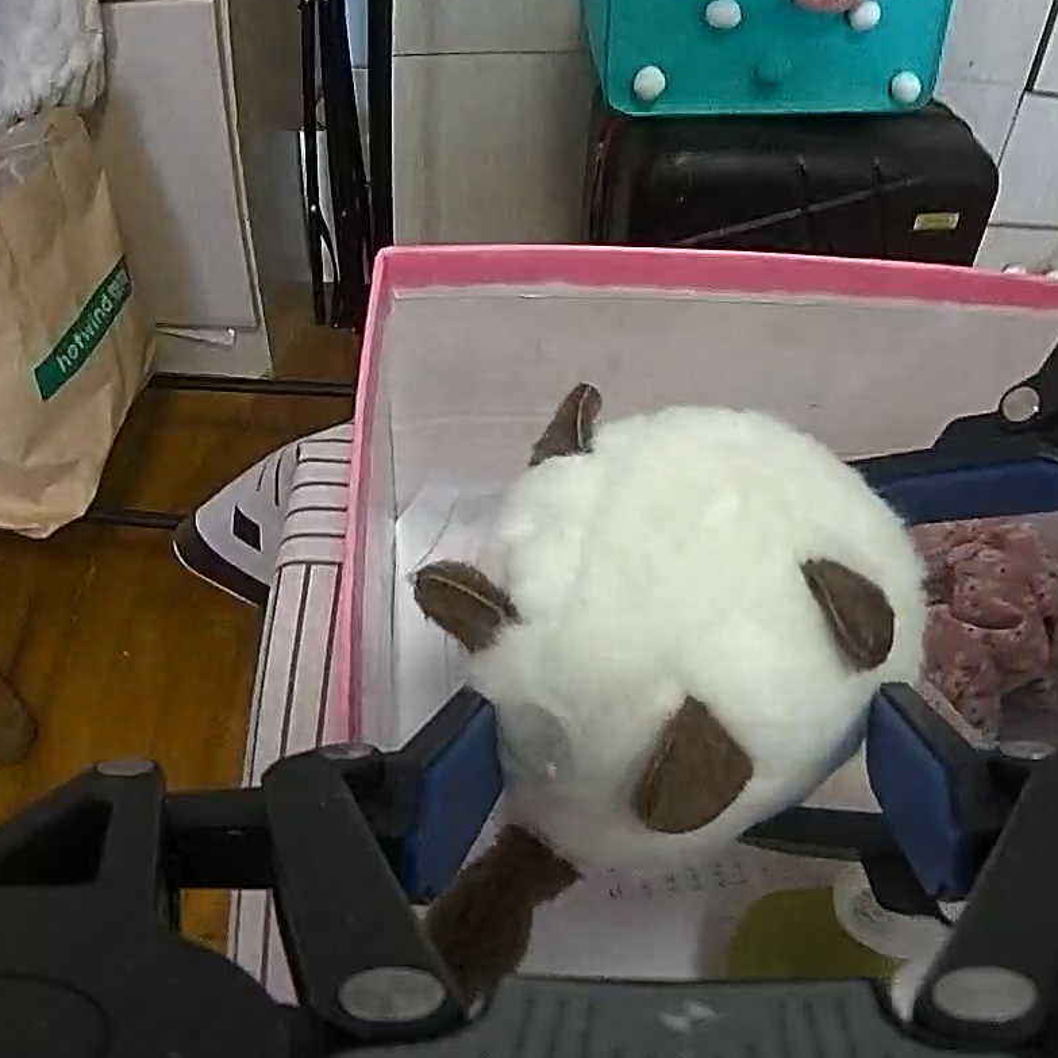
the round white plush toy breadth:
3 in
